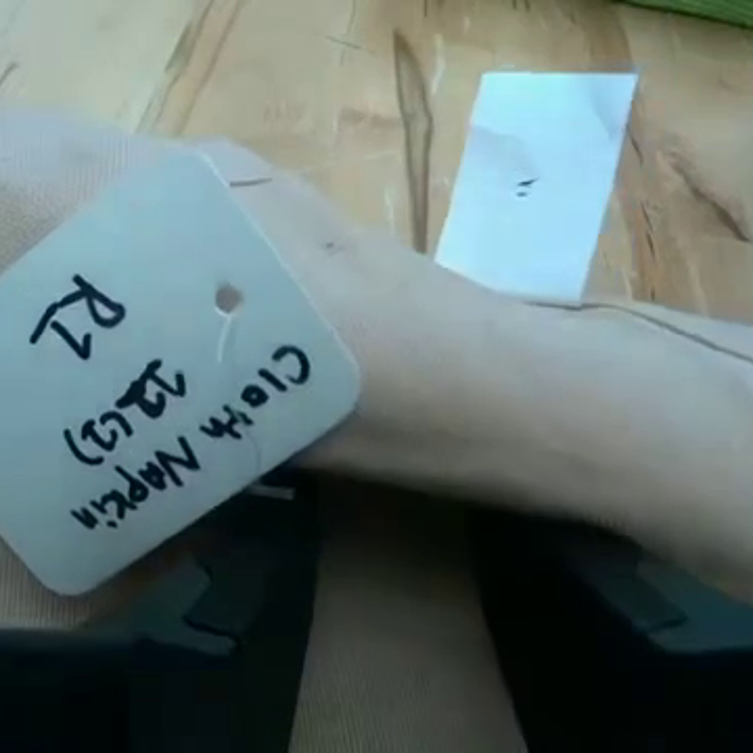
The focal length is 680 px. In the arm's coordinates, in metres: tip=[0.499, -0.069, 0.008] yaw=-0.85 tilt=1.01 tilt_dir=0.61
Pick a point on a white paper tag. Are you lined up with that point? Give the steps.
White paper tag: at (134, 398)
Spot straight below the gripper: (398, 501)
Offset right in the image ≈ -0.040 m
Offset up in the image ≈ 0.001 m
Image right, in the arm's axes = (cos(yaw), sin(yaw)) = (cos(-0.85), sin(-0.85)) = (0.660, -0.751)
Image up, in the arm's axes = (-sin(yaw), cos(yaw)) = (0.751, 0.660)
Move = offset right × image right + offset up × image up = -0.040 × (0.660, -0.751) + 0.001 × (0.751, 0.660) = (-0.026, 0.031) m
Target = tip + move = (0.499, -0.069) + (-0.026, 0.031) = (0.473, -0.038) m
Length of the move = √((-0.026)² + 0.031²) = 0.040 m
Lined up (within 0.02 m)? 0.040 ≥ 0.02, so no
